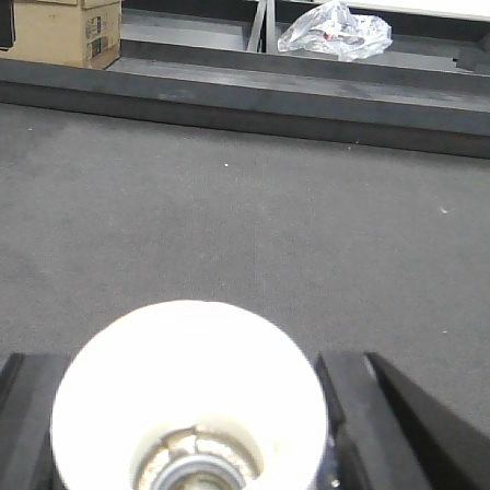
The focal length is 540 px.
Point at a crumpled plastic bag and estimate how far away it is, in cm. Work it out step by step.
Pixel: (335, 28)
Opposite edges: (291, 24), (392, 37)
Size in the image = sqrt((392 - 291)^2 + (37 - 24)^2) = 102 px
Real size: about 27.4 cm
Depth = focal length * real size / size in the image = 540 * 27.4 / 102 = 145.1 cm
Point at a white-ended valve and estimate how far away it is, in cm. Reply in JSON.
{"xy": [172, 350], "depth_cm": 11.2}
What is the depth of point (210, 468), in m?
0.10
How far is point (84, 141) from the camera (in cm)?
84.3
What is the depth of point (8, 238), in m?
0.64
